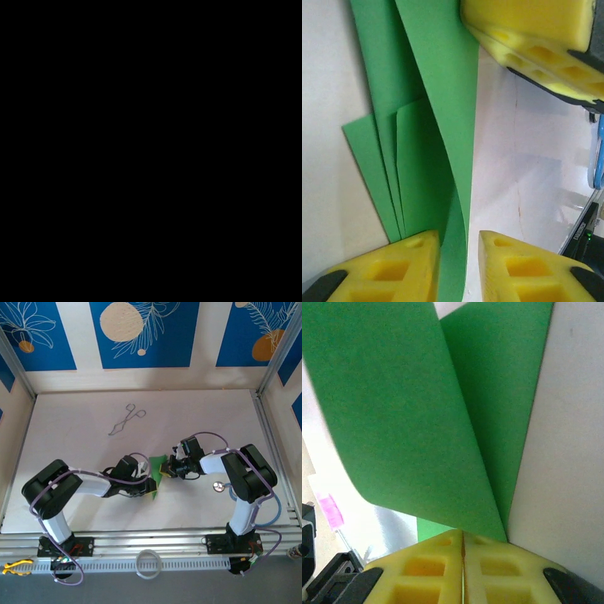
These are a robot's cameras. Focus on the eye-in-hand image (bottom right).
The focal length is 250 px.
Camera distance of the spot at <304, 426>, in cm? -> 49.5
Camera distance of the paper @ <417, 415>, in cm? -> 6.5
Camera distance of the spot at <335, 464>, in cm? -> 32.2
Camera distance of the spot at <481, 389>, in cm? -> 6.4
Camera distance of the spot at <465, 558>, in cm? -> 6.9
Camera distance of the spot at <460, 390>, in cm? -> 6.6
